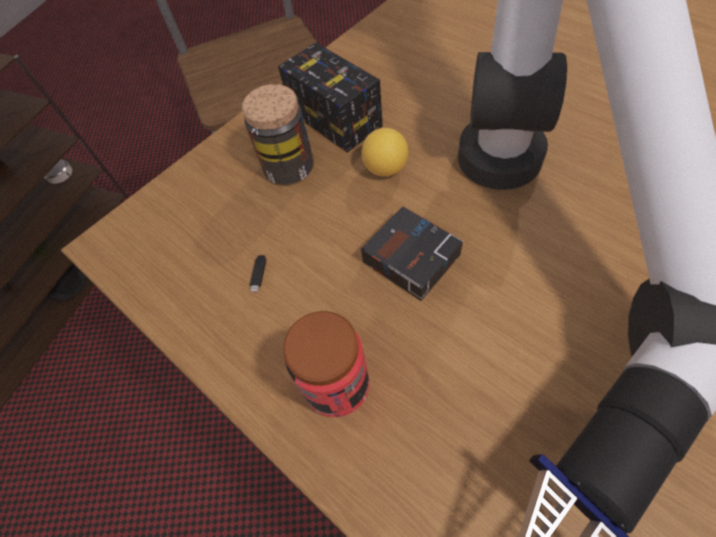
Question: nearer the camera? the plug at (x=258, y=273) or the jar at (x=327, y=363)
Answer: the jar

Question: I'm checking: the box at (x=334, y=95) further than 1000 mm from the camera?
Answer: no

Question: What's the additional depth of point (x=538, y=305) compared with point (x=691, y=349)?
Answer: 151 mm

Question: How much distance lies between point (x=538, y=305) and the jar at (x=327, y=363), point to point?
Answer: 250 mm

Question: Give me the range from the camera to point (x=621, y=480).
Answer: 296 mm

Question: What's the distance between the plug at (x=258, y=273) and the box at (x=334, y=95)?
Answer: 240 mm

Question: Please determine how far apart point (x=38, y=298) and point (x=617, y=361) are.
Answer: 1619 mm

